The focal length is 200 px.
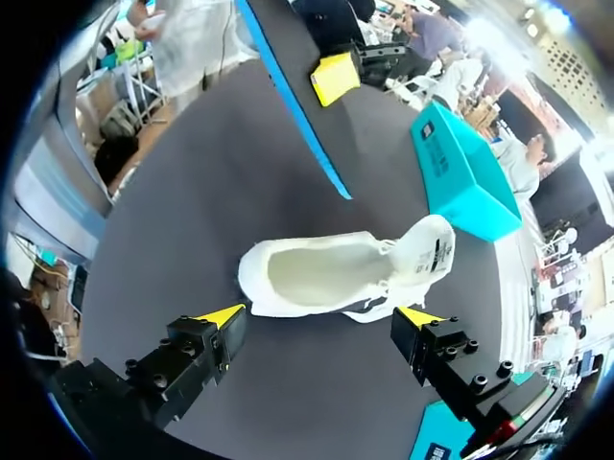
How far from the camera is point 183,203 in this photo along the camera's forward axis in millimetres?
271

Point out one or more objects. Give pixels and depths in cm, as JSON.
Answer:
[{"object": "shoe", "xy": [336, 273], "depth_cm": 22.7}]

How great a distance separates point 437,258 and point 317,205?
219 millimetres

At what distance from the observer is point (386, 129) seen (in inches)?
20.14

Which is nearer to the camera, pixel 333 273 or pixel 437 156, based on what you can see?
pixel 333 273

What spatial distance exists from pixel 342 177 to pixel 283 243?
0.101m

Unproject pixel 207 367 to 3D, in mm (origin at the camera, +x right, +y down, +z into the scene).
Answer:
(-45, 53, 58)

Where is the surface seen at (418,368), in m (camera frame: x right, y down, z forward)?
(0.043, 0.059, 0.067)

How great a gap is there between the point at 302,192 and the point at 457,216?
13.83 inches

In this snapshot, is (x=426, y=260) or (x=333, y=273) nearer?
(x=426, y=260)

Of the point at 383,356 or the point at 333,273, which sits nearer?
the point at 333,273

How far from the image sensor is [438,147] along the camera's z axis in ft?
1.345

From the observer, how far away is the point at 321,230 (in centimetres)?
32.1

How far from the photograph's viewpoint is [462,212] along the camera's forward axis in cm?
37.1

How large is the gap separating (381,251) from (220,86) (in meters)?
0.614

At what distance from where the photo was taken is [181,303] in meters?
0.217

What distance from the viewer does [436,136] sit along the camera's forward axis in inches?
16.45

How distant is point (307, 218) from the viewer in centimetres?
32.2
